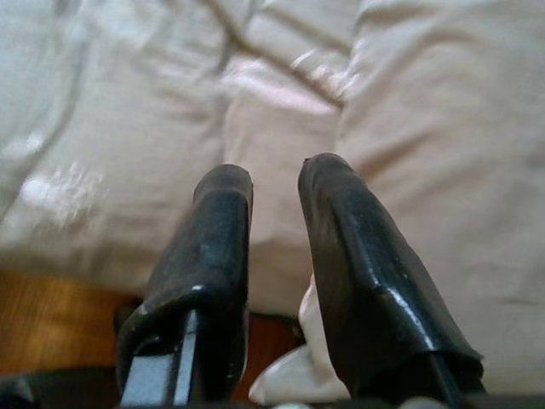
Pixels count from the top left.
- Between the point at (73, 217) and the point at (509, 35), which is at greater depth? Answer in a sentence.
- That's the point at (73, 217).
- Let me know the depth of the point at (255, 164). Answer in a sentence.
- That's 28.4 cm.
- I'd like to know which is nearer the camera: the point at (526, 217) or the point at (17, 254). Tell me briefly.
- Looks like the point at (526, 217).
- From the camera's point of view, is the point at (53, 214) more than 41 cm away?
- Nope
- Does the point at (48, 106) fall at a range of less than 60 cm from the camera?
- Yep
